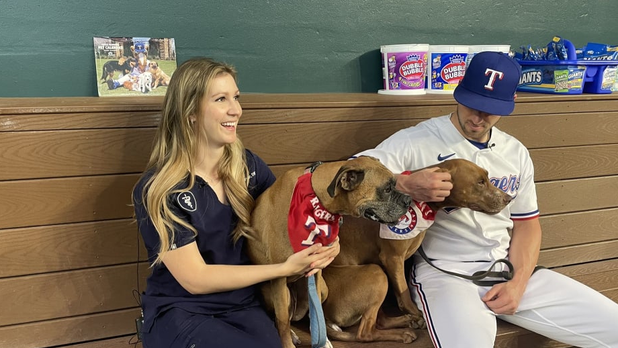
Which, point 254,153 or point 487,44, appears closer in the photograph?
point 254,153

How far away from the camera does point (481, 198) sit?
218 cm

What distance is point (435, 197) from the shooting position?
6.87ft

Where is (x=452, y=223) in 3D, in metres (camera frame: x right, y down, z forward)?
(0.66, 0.23, 2.40)

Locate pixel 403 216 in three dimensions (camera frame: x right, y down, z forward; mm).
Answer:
(364, 164, 2026)

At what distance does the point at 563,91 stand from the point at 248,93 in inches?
73.7

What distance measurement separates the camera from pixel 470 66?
2.30m

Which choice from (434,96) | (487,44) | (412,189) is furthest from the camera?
(487,44)

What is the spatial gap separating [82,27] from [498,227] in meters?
2.26

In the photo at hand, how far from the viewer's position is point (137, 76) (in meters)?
2.78

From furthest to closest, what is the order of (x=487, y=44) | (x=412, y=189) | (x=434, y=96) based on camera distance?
(x=487, y=44) → (x=434, y=96) → (x=412, y=189)

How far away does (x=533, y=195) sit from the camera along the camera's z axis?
2.50 metres

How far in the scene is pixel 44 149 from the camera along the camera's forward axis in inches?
86.7

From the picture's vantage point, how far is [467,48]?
3072 mm

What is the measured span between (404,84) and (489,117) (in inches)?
35.2

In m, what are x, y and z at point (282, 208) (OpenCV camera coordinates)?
(-0.10, 0.13, 2.05)

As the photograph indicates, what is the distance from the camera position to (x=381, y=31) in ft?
10.8

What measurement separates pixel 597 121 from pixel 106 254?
2.83m

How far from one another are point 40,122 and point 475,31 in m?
2.67

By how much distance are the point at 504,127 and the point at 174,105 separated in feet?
6.05

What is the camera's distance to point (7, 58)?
2597mm

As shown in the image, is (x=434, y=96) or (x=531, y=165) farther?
(x=434, y=96)

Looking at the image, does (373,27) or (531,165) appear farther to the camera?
(373,27)
